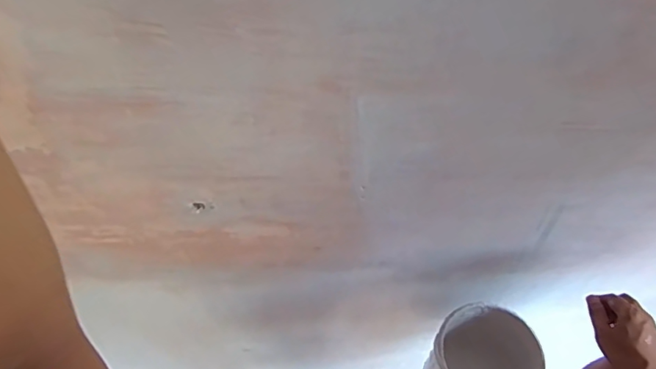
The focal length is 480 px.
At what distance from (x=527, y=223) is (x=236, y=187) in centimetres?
42.7

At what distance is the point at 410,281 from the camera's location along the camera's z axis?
0.871 m

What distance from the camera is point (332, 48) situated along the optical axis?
0.451 m

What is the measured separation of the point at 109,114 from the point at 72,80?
0.163ft

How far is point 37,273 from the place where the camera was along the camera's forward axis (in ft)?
0.815

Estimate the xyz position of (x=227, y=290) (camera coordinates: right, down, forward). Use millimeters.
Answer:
(-190, 203, 916)

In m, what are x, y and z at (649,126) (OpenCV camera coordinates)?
(0.360, -0.066, 0.513)

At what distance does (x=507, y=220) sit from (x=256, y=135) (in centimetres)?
39.1

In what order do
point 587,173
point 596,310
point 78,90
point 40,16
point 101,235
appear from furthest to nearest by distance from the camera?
point 101,235 → point 596,310 → point 587,173 → point 78,90 → point 40,16

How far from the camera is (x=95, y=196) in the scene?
65.6 centimetres

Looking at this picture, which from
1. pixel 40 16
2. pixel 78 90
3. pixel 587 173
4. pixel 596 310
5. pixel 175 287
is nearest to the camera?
pixel 40 16

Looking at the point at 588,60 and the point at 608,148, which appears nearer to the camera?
the point at 588,60

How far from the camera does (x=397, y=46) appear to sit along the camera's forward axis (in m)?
0.445

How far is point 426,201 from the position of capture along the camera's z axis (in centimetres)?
66.1

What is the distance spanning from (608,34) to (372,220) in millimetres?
380

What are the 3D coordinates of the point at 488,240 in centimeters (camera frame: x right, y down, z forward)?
(25.7, 9.0, 74.3)

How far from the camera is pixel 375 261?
794 mm

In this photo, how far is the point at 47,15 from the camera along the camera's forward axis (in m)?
0.435

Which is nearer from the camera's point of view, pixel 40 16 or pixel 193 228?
pixel 40 16

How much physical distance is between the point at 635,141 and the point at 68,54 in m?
0.609

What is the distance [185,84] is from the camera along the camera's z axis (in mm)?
493

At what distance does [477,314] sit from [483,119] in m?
0.466

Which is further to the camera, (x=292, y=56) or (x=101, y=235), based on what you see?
(x=101, y=235)
